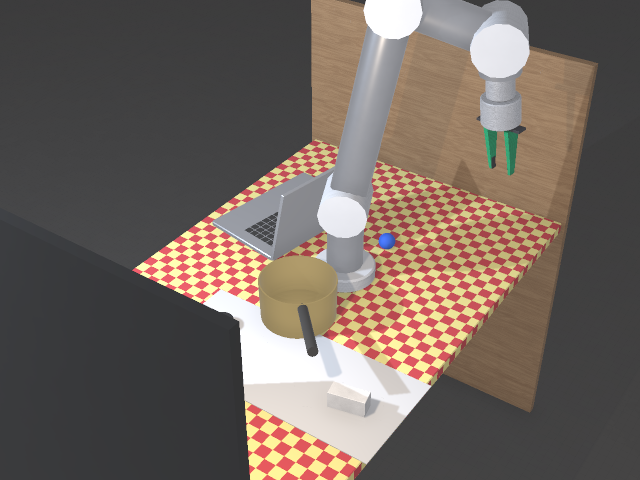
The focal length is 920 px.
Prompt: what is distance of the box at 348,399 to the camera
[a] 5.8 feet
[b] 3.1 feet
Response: [a]

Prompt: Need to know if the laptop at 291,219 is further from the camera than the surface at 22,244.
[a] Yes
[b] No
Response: [a]

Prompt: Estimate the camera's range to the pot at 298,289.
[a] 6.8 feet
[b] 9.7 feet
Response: [a]

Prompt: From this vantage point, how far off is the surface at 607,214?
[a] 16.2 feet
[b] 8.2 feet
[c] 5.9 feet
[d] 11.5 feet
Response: [d]

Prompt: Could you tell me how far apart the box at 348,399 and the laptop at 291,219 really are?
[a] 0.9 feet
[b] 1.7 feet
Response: [b]

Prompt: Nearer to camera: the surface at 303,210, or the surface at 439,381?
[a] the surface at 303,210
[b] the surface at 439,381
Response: [a]

